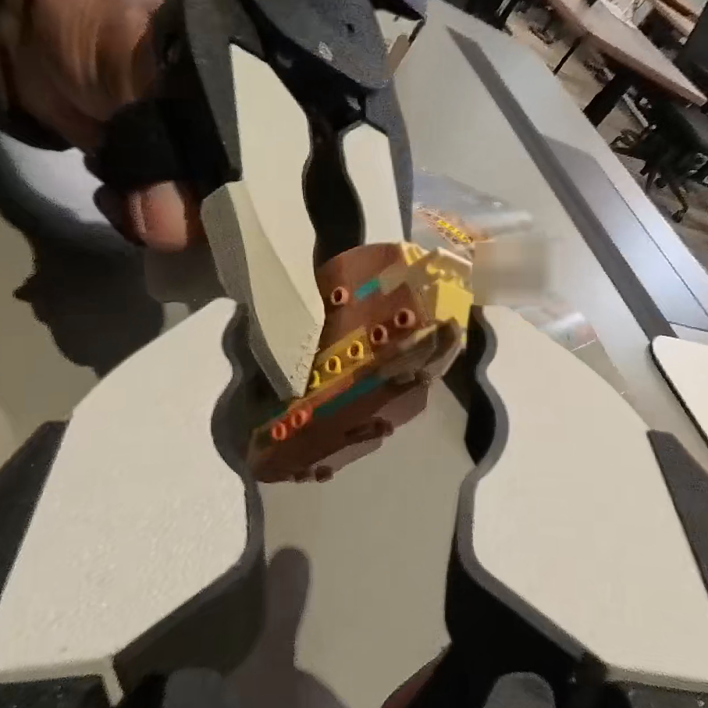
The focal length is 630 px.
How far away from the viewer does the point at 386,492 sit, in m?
The depth is 0.256 m.
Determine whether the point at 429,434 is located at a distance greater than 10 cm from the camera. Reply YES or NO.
YES
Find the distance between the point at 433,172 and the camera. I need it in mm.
I'd estimate 466 mm.
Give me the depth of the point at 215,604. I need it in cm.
Close to 6.9 cm.
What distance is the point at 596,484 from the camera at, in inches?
3.3 in.
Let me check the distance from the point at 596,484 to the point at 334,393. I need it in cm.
8.6 cm
